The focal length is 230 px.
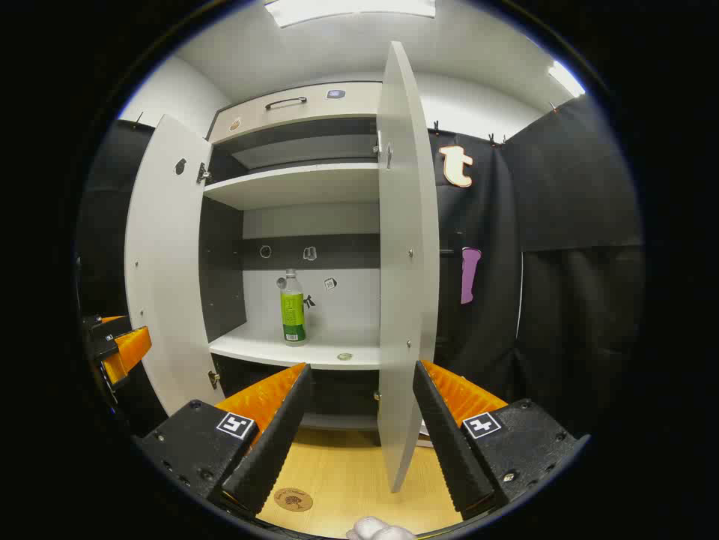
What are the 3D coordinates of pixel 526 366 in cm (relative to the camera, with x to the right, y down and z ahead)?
(91.9, 56.6, 84.7)

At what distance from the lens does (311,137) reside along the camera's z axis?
56.5cm

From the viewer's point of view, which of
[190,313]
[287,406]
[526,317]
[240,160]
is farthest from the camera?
[526,317]

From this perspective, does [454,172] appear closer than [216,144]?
No

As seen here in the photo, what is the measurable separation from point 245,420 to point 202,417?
0.073 feet

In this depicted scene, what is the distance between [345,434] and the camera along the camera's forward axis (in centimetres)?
49.7

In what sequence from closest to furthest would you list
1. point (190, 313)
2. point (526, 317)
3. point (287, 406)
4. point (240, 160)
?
1. point (287, 406)
2. point (190, 313)
3. point (240, 160)
4. point (526, 317)

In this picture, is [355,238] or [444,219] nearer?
[355,238]

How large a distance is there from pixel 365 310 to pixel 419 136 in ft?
2.169

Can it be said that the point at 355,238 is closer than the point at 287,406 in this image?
No

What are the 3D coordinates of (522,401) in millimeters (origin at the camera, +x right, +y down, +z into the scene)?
(78, 68, 64)

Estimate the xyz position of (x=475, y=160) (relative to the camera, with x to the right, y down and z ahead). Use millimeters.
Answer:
(657, -731, 996)

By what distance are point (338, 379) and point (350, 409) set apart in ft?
0.551

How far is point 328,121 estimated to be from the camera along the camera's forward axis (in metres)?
0.472

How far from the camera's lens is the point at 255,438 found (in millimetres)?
58

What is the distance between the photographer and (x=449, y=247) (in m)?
1.004

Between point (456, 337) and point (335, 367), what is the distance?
0.776 meters

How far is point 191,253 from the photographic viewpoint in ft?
1.522

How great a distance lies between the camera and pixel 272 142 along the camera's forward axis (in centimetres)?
56.4

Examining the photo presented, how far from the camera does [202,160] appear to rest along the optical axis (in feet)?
1.419

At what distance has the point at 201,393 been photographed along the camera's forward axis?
39.7 centimetres

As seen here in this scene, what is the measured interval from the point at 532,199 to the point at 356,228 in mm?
967

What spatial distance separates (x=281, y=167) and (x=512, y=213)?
3.858 feet
